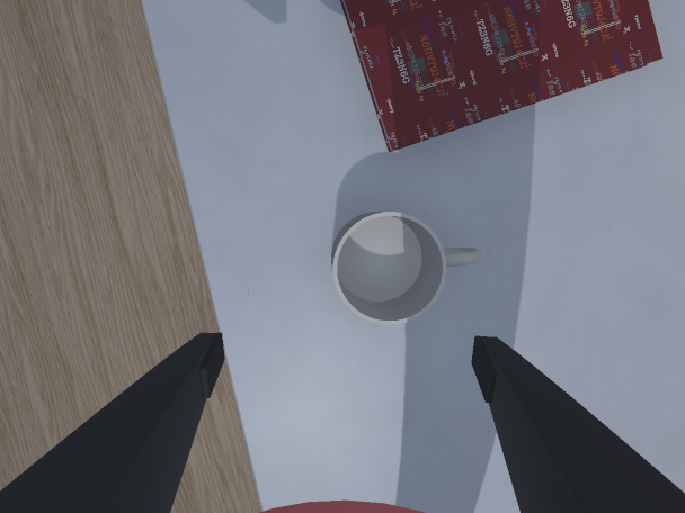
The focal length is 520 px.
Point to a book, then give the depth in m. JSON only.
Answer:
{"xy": [488, 51], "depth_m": 0.430}

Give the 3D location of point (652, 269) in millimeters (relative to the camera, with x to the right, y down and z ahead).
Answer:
(284, 12, 476)

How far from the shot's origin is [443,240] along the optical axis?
466mm

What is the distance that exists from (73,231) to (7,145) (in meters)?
0.223

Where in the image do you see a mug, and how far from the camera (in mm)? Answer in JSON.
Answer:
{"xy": [392, 266], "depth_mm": 462}

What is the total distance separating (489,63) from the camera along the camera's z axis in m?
0.431

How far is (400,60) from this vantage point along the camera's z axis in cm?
42.8

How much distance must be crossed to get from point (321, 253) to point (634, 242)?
0.285m

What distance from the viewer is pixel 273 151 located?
453 millimetres

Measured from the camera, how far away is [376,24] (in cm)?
42.5

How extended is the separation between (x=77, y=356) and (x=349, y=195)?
0.957 m

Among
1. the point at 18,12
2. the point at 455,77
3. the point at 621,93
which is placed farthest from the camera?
the point at 18,12

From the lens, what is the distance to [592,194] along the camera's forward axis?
467mm

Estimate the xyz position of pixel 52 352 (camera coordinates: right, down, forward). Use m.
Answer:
(-0.642, 0.213, 1.154)

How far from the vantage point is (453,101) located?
43.3 cm

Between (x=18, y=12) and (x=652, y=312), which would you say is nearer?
(x=652, y=312)

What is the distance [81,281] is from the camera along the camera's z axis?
1.143 metres

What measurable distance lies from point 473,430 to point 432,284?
169 millimetres

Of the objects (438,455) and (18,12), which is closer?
(438,455)
